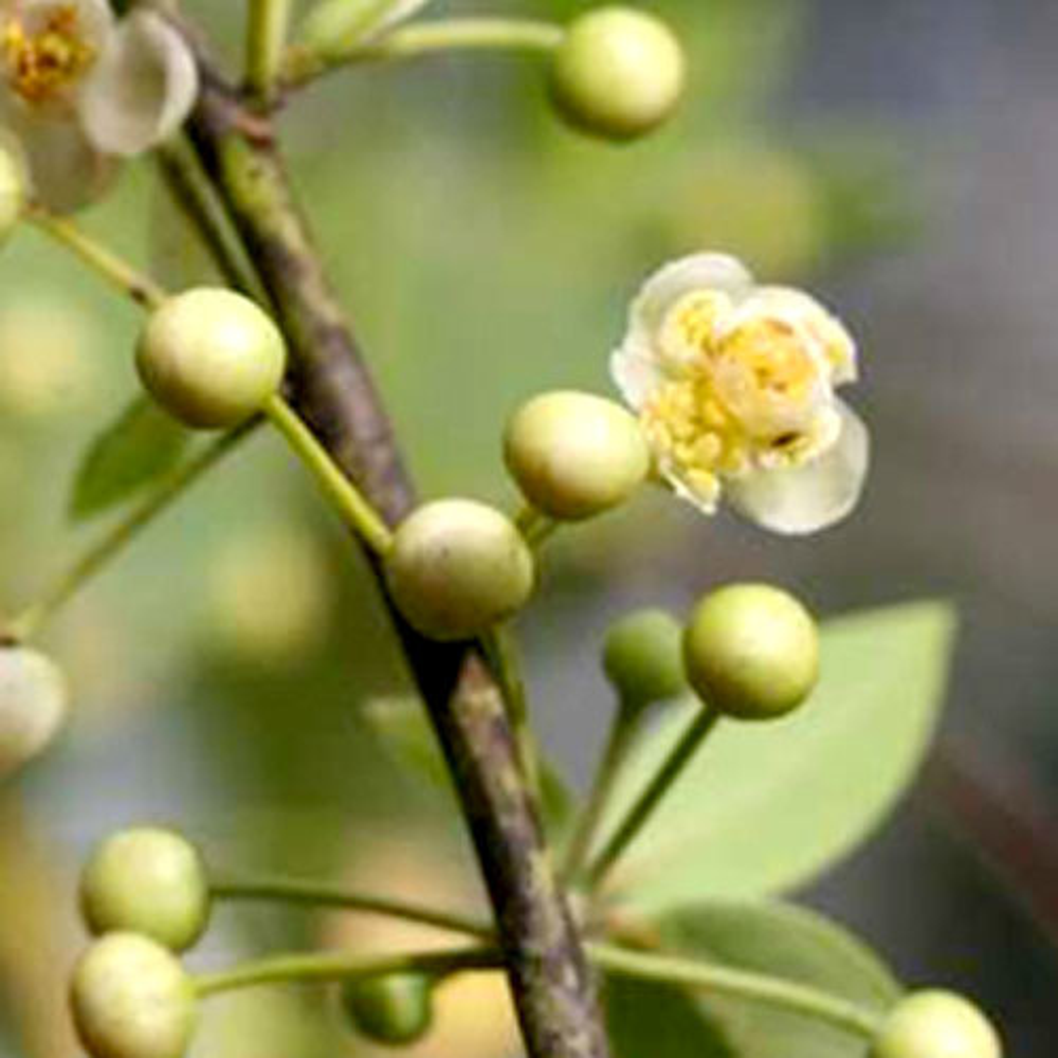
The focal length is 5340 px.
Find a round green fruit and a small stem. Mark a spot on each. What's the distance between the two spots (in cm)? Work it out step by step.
Round green fruit: at (210, 358), depth: about 26.6 cm
Small stem: at (343, 968), depth: about 27.8 cm
Offset in the image plane: about 3.2 cm
Depth offset = 27.8 - 26.6 = 1.2 cm
Total distance = sqrt(offset in the image plane^2 + depth offset^2) = sqrt(3.2^2 + 1.2^2) = 3.4 cm
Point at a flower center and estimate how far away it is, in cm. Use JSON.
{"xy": [735, 396], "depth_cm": 28.0}
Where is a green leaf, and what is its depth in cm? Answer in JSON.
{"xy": [794, 769], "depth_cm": 34.7}
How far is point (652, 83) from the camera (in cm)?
30.3
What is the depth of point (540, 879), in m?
0.273
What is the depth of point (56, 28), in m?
0.290
